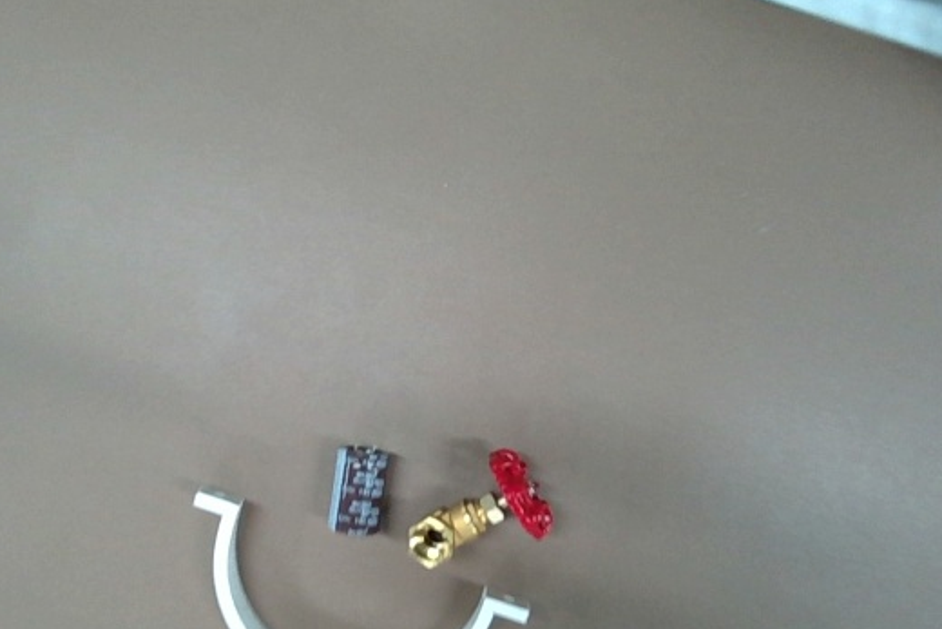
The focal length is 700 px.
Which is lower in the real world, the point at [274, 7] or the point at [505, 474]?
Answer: The point at [274, 7] is lower.
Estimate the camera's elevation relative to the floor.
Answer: It's 15.9 inches up.
